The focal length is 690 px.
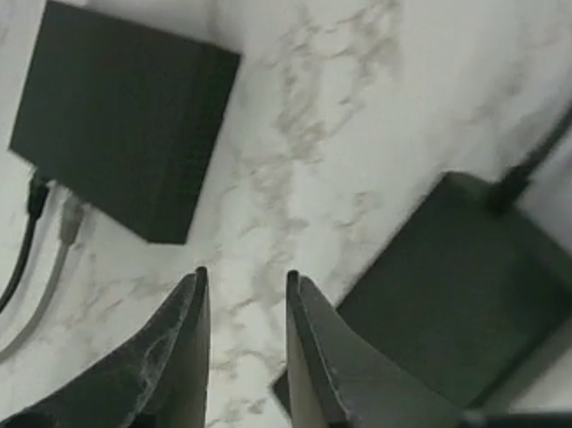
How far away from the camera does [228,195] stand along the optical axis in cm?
32.9

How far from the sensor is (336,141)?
0.290 meters

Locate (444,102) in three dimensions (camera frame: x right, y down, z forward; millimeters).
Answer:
(59, -42, 258)

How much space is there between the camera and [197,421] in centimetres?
13.5

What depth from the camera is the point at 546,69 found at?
9.23 inches

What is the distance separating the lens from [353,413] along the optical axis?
7.8 centimetres

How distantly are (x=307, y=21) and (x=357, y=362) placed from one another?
234 millimetres

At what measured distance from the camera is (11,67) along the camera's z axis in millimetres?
484

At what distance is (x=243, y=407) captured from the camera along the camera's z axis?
1.023 ft

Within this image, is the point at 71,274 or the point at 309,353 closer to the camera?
the point at 309,353

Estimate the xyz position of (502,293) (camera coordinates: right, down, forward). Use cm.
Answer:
(6.2, 2.3, 20.0)

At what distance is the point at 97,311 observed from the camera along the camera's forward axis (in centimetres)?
39.2

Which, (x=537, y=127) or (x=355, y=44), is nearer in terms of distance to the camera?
(x=537, y=127)

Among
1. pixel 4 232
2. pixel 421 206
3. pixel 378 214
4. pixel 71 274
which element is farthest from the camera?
pixel 4 232

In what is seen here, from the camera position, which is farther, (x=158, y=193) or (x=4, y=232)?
(x=4, y=232)

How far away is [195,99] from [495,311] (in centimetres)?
17.5

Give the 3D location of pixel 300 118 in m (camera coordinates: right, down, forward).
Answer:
(0.006, -0.042, 0.303)

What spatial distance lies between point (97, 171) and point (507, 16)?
21.6 centimetres

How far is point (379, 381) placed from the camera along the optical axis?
0.295 feet

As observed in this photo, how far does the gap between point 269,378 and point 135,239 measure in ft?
0.387

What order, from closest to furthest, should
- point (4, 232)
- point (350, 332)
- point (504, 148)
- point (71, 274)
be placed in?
point (350, 332)
point (504, 148)
point (71, 274)
point (4, 232)

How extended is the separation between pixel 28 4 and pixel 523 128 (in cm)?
37.6

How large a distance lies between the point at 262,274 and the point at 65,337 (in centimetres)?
16.4
